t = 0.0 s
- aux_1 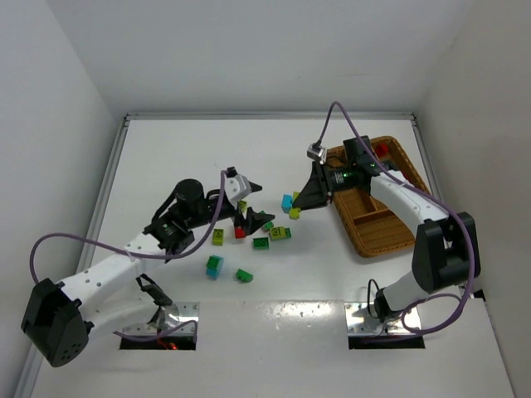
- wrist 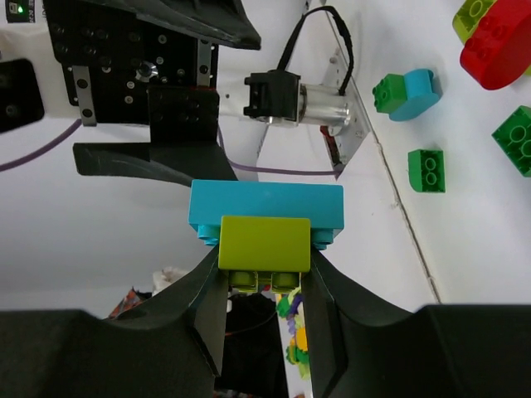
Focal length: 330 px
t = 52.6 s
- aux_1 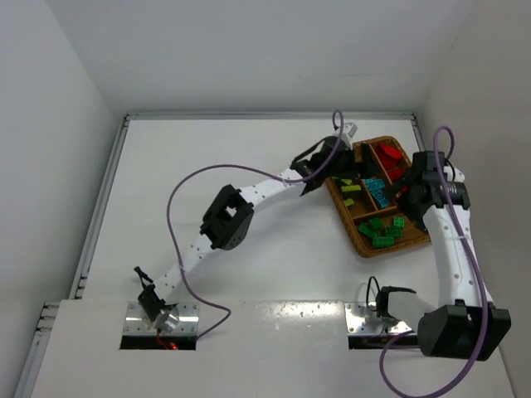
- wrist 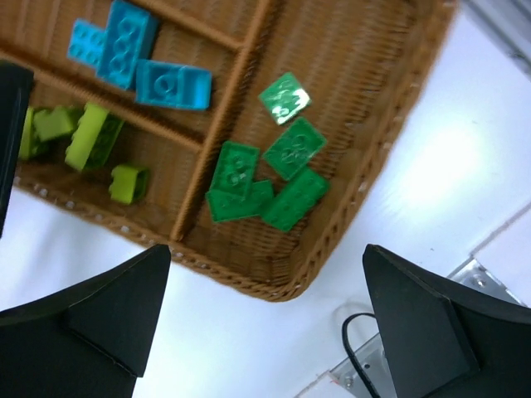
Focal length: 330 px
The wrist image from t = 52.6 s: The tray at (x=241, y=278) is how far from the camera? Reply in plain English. The camera is 291 mm from the tray at (x=241, y=278).
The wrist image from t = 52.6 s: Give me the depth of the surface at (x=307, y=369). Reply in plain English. Roughly 382 mm.
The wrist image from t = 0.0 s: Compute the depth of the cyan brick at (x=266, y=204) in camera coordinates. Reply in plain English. Maybe 133 mm.
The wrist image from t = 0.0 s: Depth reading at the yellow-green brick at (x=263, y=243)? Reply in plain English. Roughly 115 mm.
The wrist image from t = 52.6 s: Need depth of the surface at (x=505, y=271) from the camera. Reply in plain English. It's about 315 mm away.
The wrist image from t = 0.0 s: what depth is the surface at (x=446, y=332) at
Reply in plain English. Maybe 34 mm.
